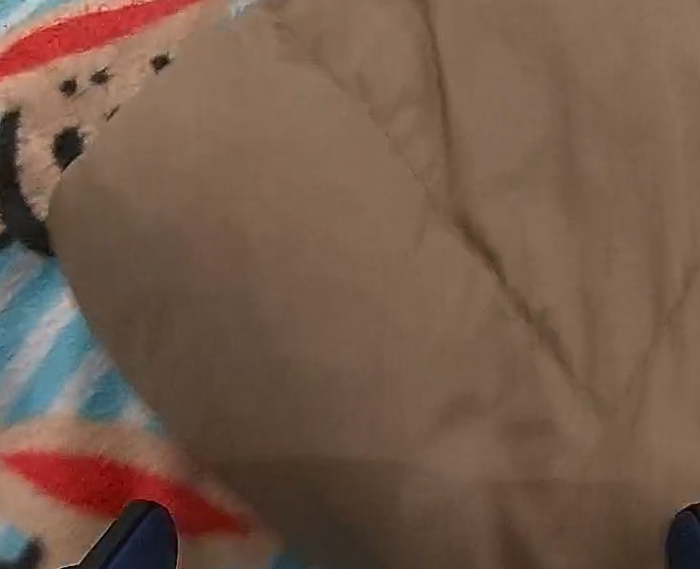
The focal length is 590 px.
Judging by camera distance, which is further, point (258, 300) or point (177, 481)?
point (177, 481)

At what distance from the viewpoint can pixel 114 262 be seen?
0.098 meters

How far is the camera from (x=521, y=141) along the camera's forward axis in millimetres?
108

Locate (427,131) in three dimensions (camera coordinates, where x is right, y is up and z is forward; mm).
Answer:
(14, 28, 104)

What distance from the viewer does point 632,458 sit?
0.102 meters

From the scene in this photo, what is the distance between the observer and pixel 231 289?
9.4 cm

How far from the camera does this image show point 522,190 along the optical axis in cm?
10.6

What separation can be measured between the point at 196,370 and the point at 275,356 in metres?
0.015

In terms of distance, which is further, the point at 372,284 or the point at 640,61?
the point at 640,61

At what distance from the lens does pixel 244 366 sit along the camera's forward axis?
9.6 centimetres

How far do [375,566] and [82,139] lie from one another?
4.57 inches

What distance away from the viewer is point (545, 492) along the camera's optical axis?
0.323 ft

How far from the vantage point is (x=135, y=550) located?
94mm

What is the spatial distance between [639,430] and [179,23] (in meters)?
0.149

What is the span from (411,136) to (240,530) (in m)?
0.094

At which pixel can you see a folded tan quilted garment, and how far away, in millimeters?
(511, 217), 105 millimeters

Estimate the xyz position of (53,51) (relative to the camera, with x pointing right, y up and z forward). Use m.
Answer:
(-0.078, 0.061, 0.133)
